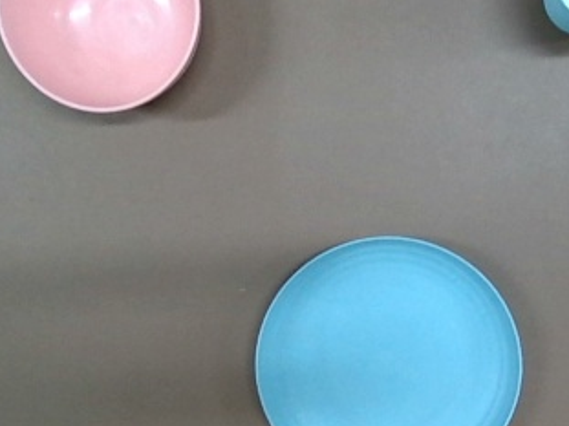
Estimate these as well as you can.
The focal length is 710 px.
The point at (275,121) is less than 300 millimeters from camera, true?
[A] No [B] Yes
A

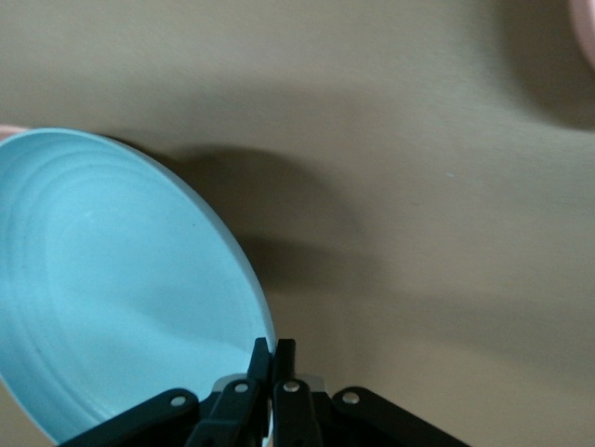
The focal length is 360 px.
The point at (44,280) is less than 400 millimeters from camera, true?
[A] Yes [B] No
A

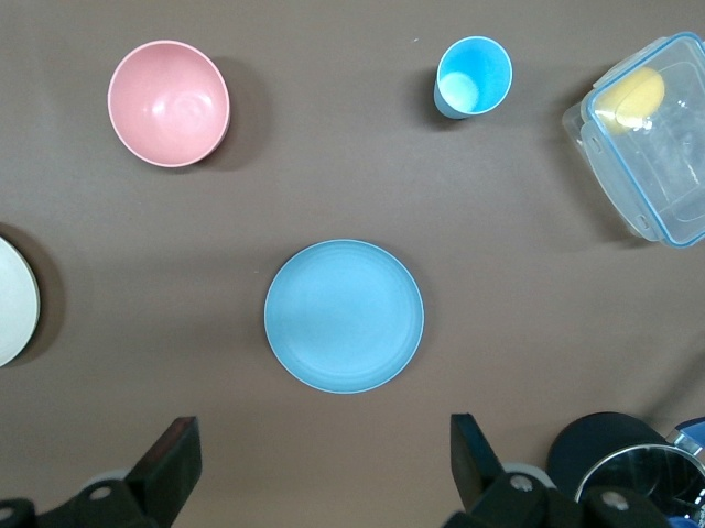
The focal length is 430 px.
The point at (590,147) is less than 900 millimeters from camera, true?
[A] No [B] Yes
B

